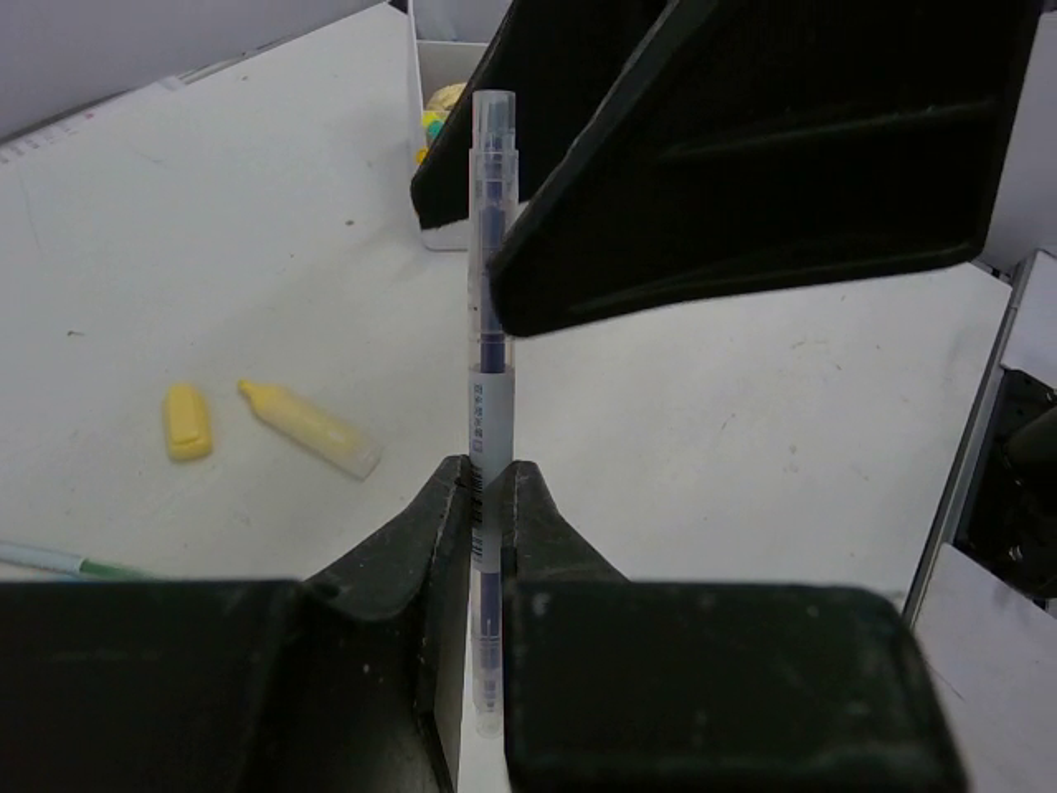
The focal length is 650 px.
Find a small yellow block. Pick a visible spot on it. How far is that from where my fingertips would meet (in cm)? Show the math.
Where the fingertips would meet: at (492, 475), depth ≈ 14.9 cm
Small yellow block: at (189, 436), depth ≈ 37.5 cm
Ahead = object depth − fingertip depth = 37.5 − 14.9 = 22.6 cm
Right of the fingertips ≈ -18.5 cm
Down from the fingertips ≈ 0.3 cm
Total distance = √(ahead² + right² + down²) = √(22.6² + (-18.5)² + 0.3²) = 29.2 cm
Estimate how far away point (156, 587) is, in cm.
3.4
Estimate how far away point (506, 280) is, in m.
0.104
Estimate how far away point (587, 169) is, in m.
0.096
